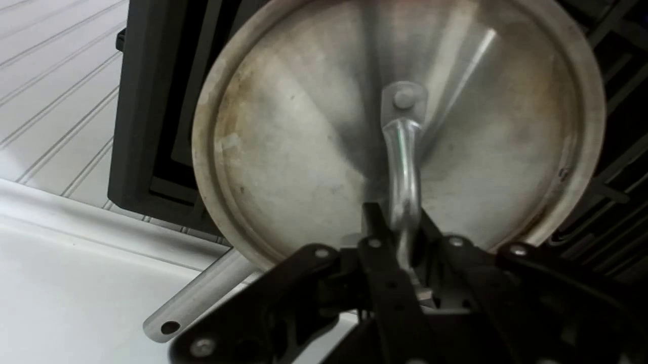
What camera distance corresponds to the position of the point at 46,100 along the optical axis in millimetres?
480

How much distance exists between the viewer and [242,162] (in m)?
0.181

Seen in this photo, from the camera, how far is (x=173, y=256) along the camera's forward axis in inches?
16.18

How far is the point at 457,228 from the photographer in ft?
0.602

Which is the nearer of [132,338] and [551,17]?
[551,17]

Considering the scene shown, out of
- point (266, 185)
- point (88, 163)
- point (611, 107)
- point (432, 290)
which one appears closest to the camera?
point (432, 290)

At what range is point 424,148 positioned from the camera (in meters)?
0.166

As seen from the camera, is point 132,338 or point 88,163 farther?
point 88,163

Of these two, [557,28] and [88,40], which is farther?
[88,40]

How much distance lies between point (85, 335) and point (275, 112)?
12.83 inches

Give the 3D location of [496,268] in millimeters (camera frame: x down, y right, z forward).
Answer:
(23, 47, 103)

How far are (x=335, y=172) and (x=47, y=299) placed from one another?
0.344 m

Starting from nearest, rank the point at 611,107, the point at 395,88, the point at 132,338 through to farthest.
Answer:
the point at 395,88 → the point at 611,107 → the point at 132,338

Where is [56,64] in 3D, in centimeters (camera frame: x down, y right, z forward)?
(-17.3, -38.8, 53.4)

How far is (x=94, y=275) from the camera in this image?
0.380 metres

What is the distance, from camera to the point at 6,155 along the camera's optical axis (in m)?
0.406

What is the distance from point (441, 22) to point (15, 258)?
0.434 meters

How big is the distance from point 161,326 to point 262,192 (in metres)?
0.144

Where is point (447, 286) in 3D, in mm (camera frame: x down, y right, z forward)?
(31, 37, 114)

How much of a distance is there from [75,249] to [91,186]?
0.252 feet

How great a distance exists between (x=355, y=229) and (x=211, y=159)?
0.259ft

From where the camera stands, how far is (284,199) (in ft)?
0.614

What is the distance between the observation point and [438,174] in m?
0.172
